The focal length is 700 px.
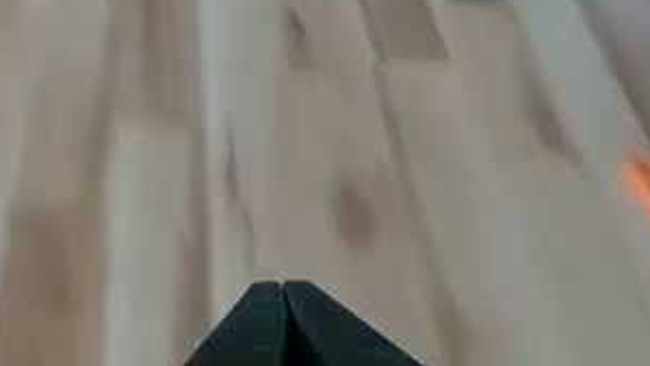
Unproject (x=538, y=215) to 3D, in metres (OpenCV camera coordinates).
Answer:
(0.095, 0.015, 0.335)

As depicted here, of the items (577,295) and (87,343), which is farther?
(577,295)

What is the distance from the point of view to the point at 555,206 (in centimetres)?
34.0

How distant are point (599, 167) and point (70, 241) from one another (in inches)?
9.87

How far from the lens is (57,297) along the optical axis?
271 mm

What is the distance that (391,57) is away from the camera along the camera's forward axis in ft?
1.275

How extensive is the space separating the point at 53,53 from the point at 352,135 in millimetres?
162

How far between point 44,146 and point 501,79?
0.238 meters

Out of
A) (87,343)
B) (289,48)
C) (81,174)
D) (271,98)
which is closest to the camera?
(87,343)

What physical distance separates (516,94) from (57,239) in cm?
24.3

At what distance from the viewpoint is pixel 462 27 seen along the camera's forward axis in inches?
16.23

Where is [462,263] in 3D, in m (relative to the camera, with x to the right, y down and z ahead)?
(0.057, 0.034, 0.312)

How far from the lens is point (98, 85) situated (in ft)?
1.136

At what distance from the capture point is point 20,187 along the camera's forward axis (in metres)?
0.301

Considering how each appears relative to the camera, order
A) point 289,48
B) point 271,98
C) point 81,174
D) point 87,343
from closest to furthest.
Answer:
point 87,343
point 81,174
point 271,98
point 289,48

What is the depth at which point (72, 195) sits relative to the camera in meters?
0.302

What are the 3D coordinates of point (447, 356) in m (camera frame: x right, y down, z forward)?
(0.047, 0.068, 0.284)

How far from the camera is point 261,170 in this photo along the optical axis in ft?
1.074

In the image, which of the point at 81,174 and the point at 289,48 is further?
the point at 289,48

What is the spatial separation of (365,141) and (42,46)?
0.580 ft

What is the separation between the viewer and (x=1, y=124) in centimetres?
32.1

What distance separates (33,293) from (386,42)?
0.231m

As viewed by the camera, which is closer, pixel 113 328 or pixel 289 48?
pixel 113 328
